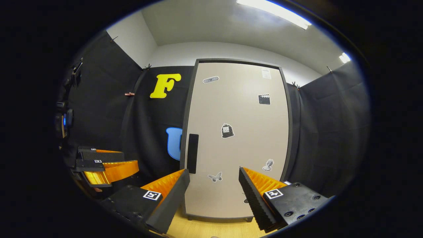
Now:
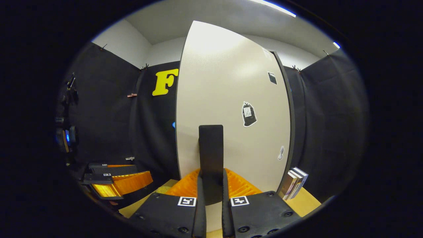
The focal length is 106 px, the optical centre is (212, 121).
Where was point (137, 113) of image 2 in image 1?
[132, 113]
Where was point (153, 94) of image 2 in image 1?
[151, 96]
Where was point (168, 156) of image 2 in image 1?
[157, 159]
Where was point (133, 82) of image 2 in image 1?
[133, 81]
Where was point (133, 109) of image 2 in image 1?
[129, 108]
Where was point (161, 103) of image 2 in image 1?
[158, 107]
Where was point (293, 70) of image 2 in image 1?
[292, 86]
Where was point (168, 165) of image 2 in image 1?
[156, 169]
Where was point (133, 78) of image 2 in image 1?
[133, 77]
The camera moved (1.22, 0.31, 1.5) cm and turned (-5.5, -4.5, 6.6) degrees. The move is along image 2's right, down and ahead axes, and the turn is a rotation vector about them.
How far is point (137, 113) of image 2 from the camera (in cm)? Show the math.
Match in image 1: (132, 113)
Lens distortion: too large to triangulate
Estimated depth ≈ 81.8 cm
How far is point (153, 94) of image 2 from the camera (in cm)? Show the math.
Match in image 1: (151, 96)
Lens distortion: too large to triangulate
Estimated depth ≈ 84.3 cm
